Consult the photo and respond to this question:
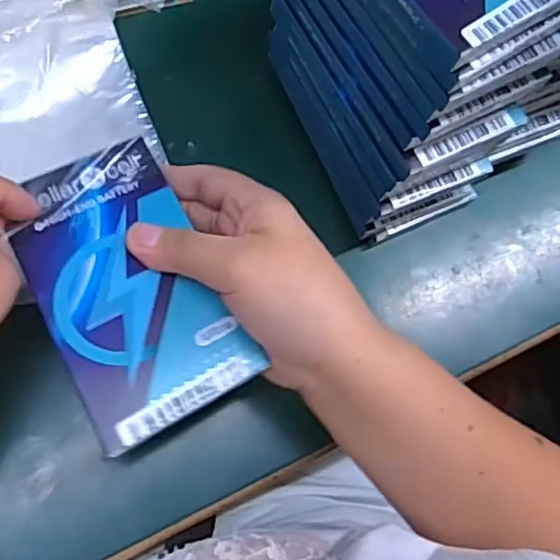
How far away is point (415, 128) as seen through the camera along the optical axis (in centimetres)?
29.3

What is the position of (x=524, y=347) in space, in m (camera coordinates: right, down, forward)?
(0.148, 0.038, 0.394)

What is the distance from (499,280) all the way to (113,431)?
0.247 meters

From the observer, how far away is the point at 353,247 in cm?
39.2

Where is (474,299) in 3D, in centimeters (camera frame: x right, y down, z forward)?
(11.9, 0.9, 39.7)

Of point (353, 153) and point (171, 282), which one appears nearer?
point (171, 282)

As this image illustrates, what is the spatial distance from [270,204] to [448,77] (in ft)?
0.321

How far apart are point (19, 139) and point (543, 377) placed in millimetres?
559

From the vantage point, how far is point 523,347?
394 millimetres

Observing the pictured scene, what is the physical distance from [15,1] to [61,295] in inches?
7.08

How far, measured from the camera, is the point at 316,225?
1.285ft

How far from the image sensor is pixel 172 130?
39.0 cm

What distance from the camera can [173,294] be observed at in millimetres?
303

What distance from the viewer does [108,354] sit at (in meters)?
0.289

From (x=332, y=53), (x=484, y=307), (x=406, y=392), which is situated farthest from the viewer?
(x=484, y=307)

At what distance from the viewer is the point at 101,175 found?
1.032ft

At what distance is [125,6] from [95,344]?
0.708 feet

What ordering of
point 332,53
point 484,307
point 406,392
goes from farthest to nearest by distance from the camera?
point 484,307 > point 332,53 > point 406,392

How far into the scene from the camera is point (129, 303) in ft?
0.982

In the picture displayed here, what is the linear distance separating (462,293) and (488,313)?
0.019 metres

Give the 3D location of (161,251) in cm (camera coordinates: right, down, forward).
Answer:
(-5.3, -1.5, 29.5)

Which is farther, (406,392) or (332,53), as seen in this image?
(332,53)
